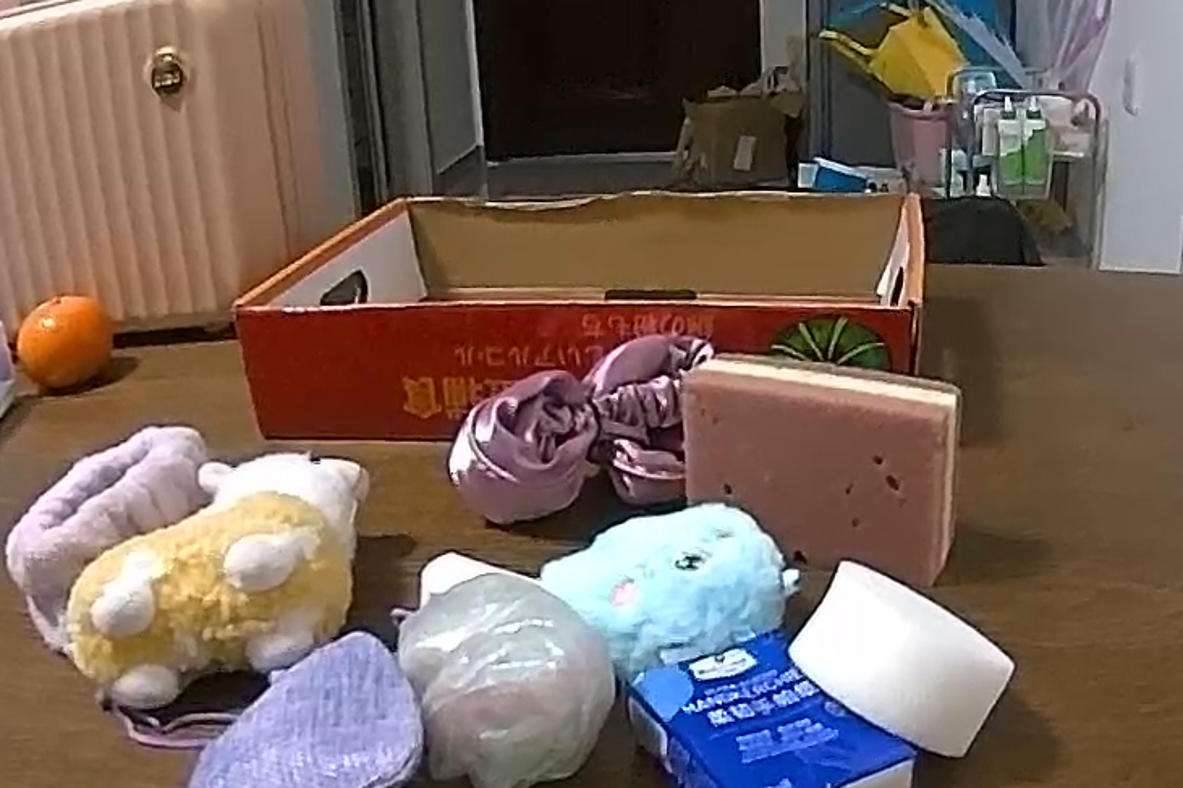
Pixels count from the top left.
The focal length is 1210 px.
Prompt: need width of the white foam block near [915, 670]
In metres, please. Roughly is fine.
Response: 0.04 metres

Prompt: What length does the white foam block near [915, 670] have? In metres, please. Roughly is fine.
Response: 0.06 metres

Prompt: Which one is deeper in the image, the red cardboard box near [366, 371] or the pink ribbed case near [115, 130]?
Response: the pink ribbed case

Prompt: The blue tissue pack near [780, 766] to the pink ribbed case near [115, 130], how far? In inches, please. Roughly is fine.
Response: 24 inches

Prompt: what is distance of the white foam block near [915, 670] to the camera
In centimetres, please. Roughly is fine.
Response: 33 centimetres

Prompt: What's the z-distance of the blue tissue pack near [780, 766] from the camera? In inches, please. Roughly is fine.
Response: 12 inches

